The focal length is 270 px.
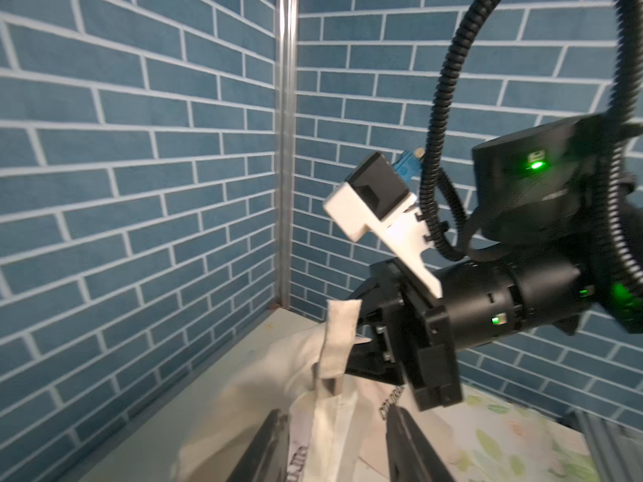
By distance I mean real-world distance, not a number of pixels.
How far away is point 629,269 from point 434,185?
4.19 inches

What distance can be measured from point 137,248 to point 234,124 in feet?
0.875

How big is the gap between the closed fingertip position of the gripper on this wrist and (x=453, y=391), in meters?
0.092

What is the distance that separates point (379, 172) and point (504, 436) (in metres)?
0.575

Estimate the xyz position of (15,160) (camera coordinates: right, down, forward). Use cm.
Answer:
(-30.7, -7.6, 29.6)

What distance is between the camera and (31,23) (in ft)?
0.952

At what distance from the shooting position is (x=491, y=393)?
1.966 feet

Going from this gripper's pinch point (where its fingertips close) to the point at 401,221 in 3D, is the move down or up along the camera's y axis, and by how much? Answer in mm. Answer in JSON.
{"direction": "up", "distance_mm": 67}

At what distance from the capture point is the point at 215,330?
2.014 feet

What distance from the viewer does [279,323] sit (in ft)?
2.241

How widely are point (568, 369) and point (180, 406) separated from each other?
74.9 cm

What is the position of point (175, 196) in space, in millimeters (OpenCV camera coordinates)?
(-236, -66, 460)

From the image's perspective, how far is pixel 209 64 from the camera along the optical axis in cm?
46.5

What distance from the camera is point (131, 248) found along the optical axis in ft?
1.362

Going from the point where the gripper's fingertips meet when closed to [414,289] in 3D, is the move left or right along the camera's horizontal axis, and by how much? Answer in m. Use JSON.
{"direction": "right", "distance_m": 0.056}

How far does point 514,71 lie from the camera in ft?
1.415

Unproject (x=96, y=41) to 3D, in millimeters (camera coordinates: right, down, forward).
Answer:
(-253, -210, 335)

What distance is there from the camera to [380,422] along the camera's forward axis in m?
0.417

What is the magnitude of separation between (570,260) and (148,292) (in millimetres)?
530

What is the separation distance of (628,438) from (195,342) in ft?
2.903

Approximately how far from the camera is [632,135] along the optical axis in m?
0.119

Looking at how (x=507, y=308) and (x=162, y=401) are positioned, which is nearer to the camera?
(x=507, y=308)

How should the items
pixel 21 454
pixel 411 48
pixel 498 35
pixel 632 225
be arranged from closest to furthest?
1. pixel 632 225
2. pixel 21 454
3. pixel 498 35
4. pixel 411 48

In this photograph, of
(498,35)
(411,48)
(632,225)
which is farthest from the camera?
(411,48)

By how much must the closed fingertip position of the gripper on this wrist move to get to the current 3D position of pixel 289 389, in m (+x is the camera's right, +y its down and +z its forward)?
(-0.024, 0.026, 0.064)

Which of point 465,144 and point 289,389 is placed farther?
point 465,144

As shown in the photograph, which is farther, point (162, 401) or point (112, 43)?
point (162, 401)
